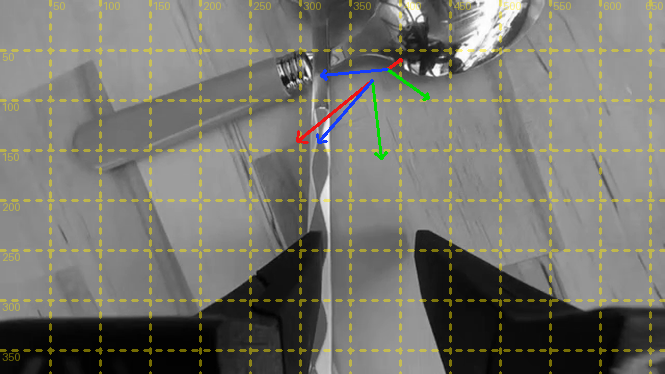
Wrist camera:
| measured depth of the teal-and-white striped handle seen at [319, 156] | 4.1 inches |
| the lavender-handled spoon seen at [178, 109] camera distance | 4.3 inches |
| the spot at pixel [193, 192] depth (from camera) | 4.7 inches |
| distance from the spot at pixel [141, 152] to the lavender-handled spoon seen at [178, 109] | 0.8 inches |
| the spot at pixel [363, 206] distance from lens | 4.4 inches |
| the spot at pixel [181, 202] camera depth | 4.7 inches |
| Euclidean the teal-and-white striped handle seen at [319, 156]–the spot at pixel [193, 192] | 1.9 inches |
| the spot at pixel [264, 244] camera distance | 4.6 inches |
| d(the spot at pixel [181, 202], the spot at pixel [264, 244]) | 1.3 inches |
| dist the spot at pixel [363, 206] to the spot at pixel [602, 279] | 3.1 inches |
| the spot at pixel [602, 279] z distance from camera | 4.1 inches |
